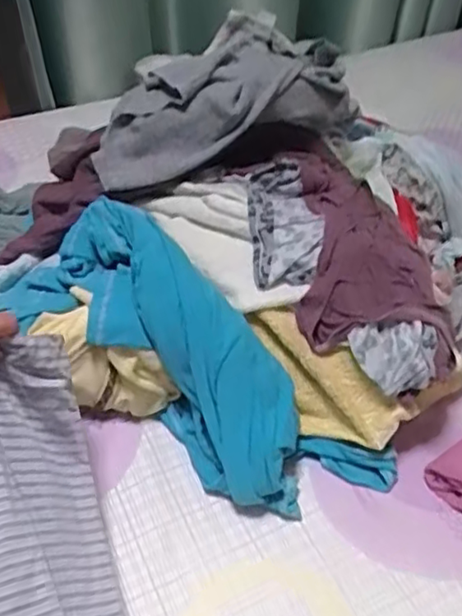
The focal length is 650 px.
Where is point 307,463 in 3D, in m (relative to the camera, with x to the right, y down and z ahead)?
(0.080, 0.165, 0.682)

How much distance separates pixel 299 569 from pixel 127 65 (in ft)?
4.34

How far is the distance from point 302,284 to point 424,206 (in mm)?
292

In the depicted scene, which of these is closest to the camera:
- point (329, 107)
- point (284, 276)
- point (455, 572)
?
point (455, 572)

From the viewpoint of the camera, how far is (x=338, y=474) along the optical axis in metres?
0.68

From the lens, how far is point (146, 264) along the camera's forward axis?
659mm

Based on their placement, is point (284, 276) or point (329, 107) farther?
point (329, 107)

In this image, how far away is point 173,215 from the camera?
0.76 meters

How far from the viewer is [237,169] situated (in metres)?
0.77

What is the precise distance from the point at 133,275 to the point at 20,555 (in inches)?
11.33

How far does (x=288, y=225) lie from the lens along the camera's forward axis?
0.71 m

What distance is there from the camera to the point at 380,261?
68.1 centimetres

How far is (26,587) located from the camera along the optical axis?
1.602 feet

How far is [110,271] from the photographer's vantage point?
2.274ft

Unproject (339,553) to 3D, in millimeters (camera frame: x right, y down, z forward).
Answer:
(106, 239, 624)

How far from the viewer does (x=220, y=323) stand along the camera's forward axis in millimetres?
649

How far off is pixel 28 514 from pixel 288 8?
52.80 inches

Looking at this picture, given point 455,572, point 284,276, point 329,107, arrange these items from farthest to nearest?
point 329,107 → point 284,276 → point 455,572

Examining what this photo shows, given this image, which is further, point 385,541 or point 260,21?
point 260,21

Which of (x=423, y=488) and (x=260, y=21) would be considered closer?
(x=423, y=488)

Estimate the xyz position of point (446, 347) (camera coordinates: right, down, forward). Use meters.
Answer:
(0.219, 0.040, 0.664)

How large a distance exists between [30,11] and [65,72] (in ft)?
0.65

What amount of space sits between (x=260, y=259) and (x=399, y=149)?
0.30m
